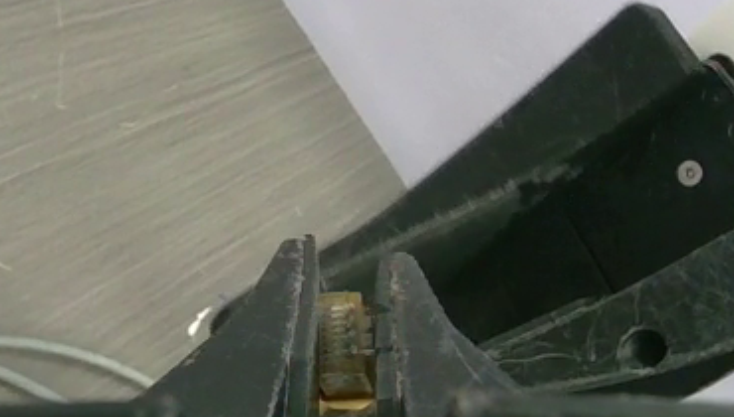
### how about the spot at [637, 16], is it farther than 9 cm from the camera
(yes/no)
yes

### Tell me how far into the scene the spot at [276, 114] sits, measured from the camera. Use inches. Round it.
28

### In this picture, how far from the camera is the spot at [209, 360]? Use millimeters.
95

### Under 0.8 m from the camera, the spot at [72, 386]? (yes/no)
yes

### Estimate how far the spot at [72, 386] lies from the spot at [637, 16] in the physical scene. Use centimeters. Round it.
39

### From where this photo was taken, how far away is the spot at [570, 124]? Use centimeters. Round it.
19

